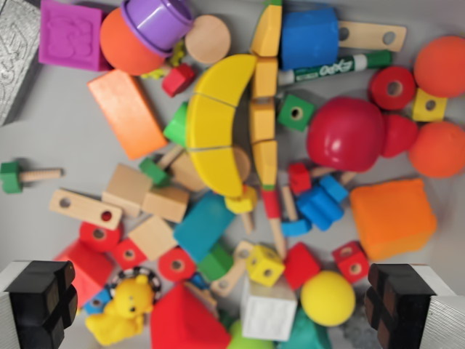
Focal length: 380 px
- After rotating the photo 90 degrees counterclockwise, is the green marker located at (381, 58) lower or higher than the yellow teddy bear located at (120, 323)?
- Higher.
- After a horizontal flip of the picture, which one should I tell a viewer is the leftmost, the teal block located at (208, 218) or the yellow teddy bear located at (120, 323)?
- The teal block.
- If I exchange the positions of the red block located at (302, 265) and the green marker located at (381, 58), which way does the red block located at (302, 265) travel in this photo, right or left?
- Right.
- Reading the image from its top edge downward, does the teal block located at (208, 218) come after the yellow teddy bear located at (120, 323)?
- No.
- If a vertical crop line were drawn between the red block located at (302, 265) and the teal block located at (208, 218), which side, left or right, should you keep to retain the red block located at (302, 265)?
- Right.
